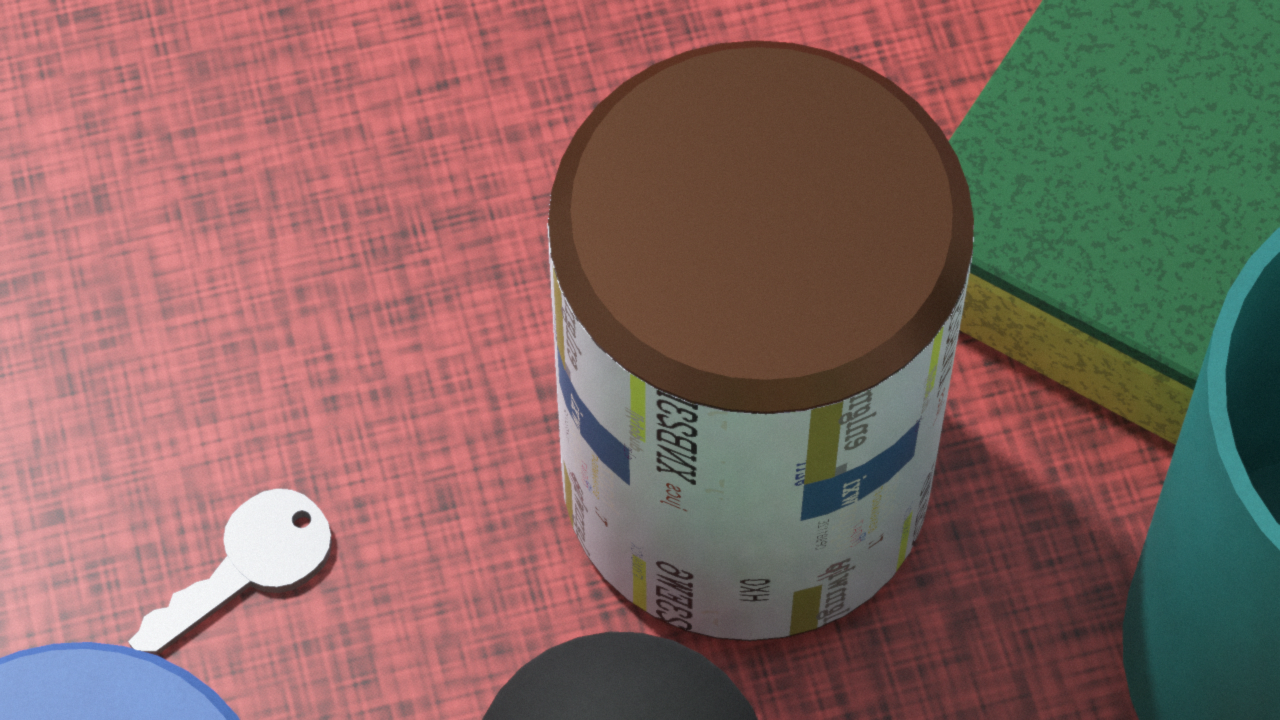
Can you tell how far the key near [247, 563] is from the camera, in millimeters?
~657 mm.

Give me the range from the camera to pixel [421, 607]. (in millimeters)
~657 mm.

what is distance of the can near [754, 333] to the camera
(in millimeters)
~560 mm.

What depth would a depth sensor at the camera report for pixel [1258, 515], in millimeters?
~542 mm.

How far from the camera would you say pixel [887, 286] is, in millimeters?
~564 mm.

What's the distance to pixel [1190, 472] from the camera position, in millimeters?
~570 mm.

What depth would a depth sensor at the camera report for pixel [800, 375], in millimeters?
~556 mm.

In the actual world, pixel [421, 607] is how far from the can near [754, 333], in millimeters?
~127 mm.

